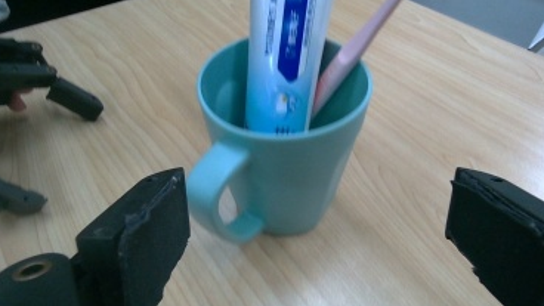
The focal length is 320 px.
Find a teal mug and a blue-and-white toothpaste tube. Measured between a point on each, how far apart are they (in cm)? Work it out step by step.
Teal mug: at (280, 170), depth ≈ 15.2 cm
Blue-and-white toothpaste tube: at (290, 11), depth ≈ 14.9 cm
Difference across the image ≈ 7.5 cm
Depth difference = 15.2 − 14.9 = 0.3 cm
Total distance = √(difference across the image² + depth difference²) = √(7.5² + 0.3²) = 7.5 cm
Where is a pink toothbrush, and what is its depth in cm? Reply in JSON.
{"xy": [351, 51], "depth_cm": 16.3}
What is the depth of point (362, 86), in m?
0.163
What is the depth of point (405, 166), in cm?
25.4
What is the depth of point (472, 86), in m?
0.321
